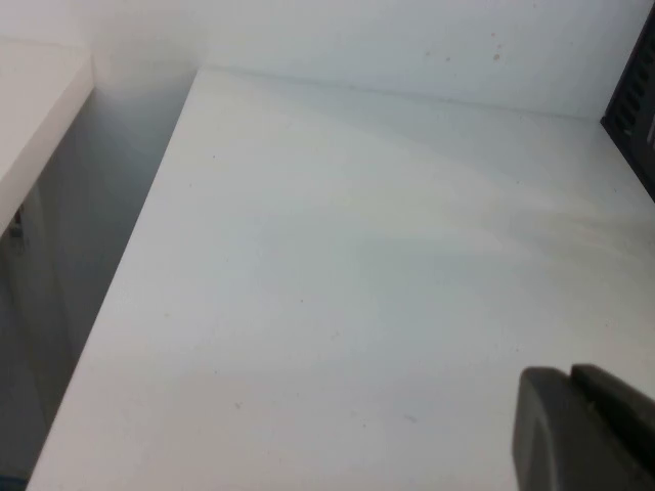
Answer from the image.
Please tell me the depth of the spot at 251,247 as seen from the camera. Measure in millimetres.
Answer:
That's 390mm.
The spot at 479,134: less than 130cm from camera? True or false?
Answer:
true
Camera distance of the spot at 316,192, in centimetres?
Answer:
Roughly 45.0cm.
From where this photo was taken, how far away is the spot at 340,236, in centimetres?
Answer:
Depth: 41.2cm.
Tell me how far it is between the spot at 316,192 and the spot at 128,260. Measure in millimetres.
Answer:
~147mm
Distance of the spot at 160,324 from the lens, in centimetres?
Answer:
That's 32.9cm.
